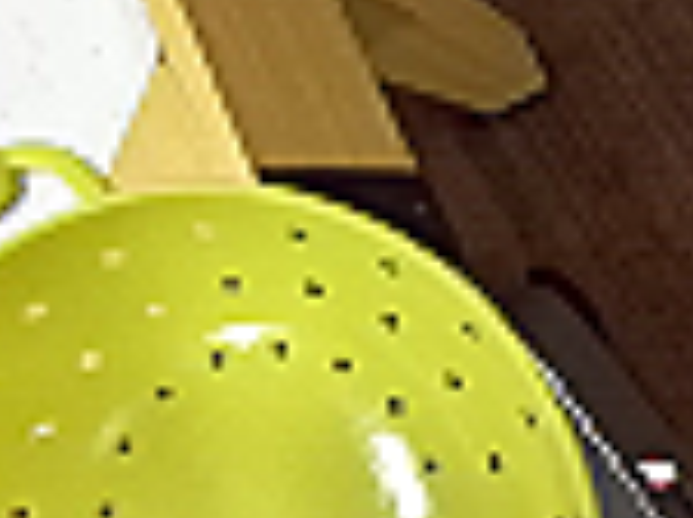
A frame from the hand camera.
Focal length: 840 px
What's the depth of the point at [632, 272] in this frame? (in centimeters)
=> 96.1 centimeters
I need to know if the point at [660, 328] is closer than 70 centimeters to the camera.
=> No
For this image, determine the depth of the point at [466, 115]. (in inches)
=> 40.7 inches
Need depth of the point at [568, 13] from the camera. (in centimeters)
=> 95.6 centimeters
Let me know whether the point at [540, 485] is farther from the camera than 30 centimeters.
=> No
